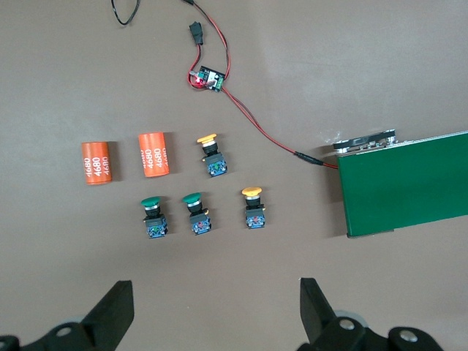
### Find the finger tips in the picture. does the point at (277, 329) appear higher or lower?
Lower

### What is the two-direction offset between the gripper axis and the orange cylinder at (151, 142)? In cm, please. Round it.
Left by 15 centimetres / up by 10 centimetres

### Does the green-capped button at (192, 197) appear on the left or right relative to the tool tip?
Left

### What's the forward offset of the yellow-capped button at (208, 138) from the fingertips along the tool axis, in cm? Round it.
38 centimetres

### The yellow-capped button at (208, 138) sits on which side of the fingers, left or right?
Left

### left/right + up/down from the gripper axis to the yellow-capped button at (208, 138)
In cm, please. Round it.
Left by 4 centimetres / up by 10 centimetres

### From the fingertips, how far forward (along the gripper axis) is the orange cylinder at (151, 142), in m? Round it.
0.37 metres

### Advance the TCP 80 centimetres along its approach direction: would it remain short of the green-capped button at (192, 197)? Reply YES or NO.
NO

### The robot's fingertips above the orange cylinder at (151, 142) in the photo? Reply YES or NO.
NO

